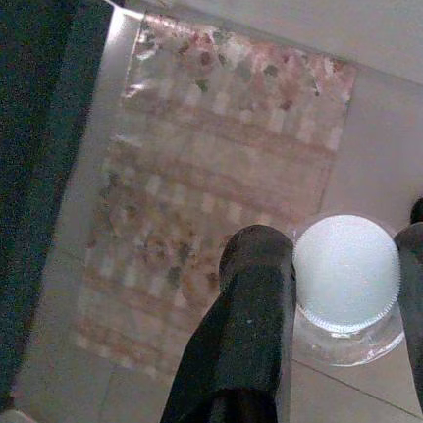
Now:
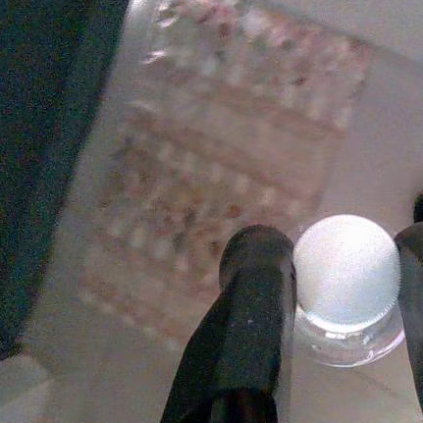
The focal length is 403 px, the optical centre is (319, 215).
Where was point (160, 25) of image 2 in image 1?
[138, 57]
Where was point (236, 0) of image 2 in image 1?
[214, 28]
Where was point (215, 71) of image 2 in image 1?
[199, 100]
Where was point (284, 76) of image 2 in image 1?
[270, 100]
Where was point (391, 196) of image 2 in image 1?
[388, 213]
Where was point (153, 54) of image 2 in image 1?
[133, 87]
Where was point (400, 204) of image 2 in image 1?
[399, 220]
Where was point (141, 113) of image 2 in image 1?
[125, 148]
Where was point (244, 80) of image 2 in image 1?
[230, 108]
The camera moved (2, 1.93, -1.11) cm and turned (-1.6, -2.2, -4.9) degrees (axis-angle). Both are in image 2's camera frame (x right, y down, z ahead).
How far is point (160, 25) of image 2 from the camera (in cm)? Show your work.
Same point in image 1: (138, 57)
Lens distortion: small
Without the rotation = (138, 57) rotated by (1.6, 2.2, 4.9) degrees = (169, 32)
Parallax in x = 169 - 160 = 9 px, too small to triangulate
Depth by eye ≈ 69.5 cm
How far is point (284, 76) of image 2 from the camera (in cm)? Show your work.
Same point in image 1: (270, 100)
Lens distortion: small
Without the rotation = (270, 100) rotated by (1.6, 2.2, 4.9) degrees = (296, 85)
Parallax in x = 296 - 284 = 12 px
Pixels from centre = 296 - 319 = -23 px
Depth = (focal length * move right - pixels from centre * move ahead) / parallax = (403 * 2 - (-23) * (-1.11)) / 12 = (806 - 25.53) / 12 = 780.47 / 12 = 65.0 cm
